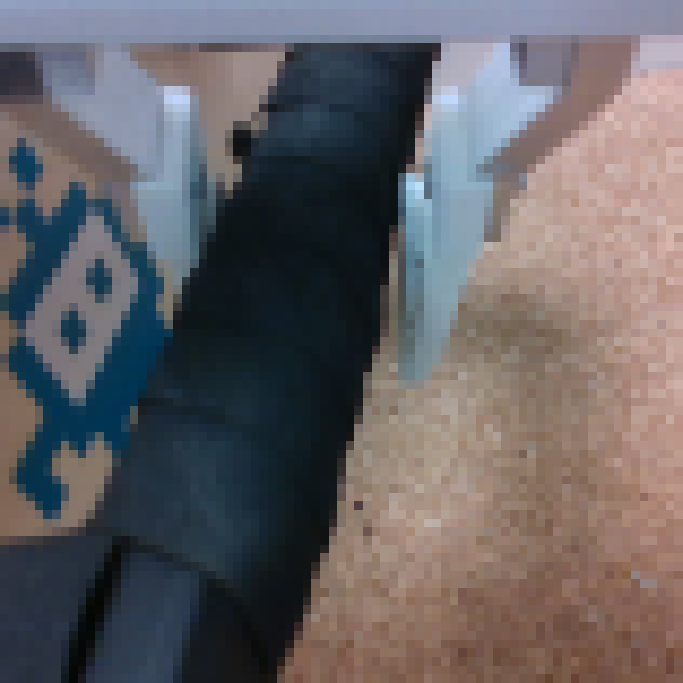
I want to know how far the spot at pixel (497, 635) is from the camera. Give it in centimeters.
25.0
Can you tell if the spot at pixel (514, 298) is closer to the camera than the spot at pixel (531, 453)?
no
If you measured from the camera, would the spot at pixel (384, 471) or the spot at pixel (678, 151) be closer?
spot at pixel (384, 471)
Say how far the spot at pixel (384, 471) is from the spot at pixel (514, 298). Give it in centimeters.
8.7
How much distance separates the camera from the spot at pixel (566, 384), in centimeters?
30.4
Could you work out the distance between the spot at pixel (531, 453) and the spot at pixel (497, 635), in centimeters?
6.2
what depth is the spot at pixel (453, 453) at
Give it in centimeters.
29.7
